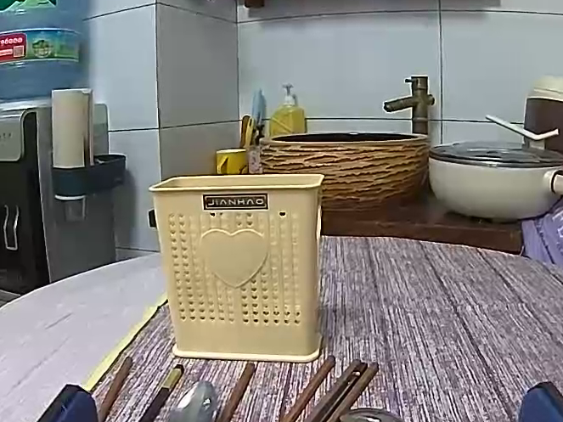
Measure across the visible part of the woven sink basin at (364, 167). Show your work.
Actual size ≈ 15.2 cm
Edges: (345, 132), (345, 209)
Size in pixels = 209 - 132 = 77 px
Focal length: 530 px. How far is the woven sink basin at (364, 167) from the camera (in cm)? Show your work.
Depth = focal length × actual size / size in pixels = 530 × 15.2 / 77 = 104.6 cm
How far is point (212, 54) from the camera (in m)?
1.344
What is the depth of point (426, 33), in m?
1.283
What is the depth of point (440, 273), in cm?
66.6
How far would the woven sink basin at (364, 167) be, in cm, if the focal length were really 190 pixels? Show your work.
Depth = focal length × actual size / size in pixels = 190 × 15.2 / 77 = 37.5 cm
